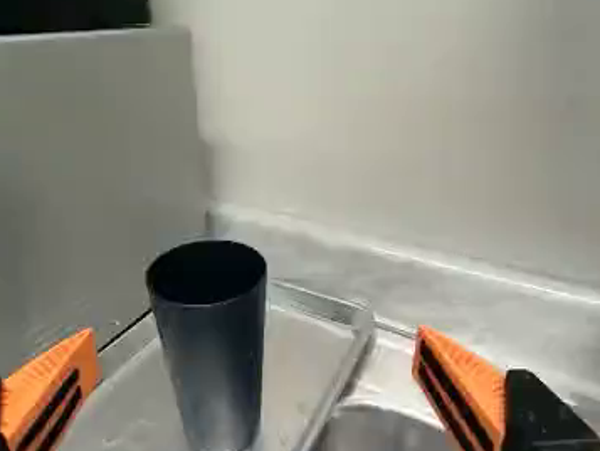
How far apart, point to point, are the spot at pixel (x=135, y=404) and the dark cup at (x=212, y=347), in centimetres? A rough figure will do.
Roughly 18 cm.
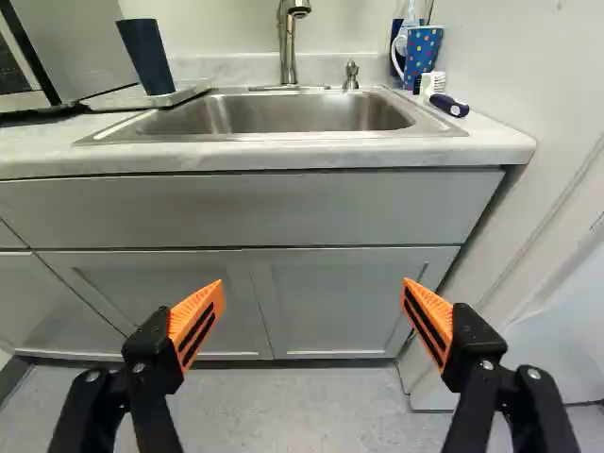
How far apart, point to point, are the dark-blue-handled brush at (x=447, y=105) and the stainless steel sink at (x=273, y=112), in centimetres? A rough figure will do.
Roughly 48 cm.
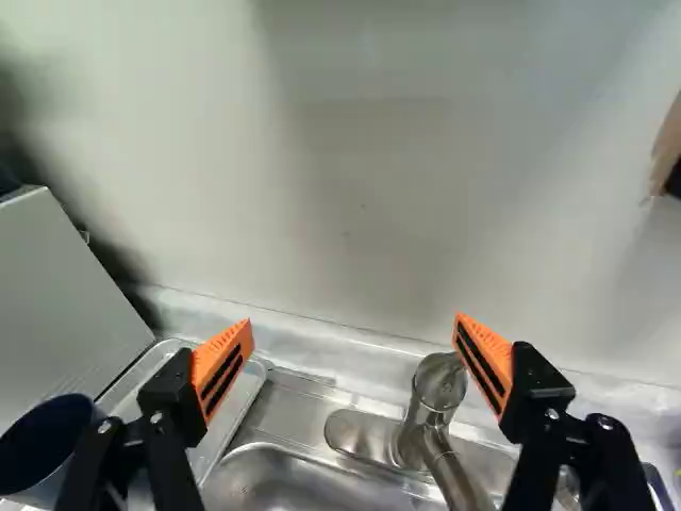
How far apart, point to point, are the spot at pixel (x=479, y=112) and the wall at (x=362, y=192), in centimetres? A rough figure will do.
Roughly 12 cm.
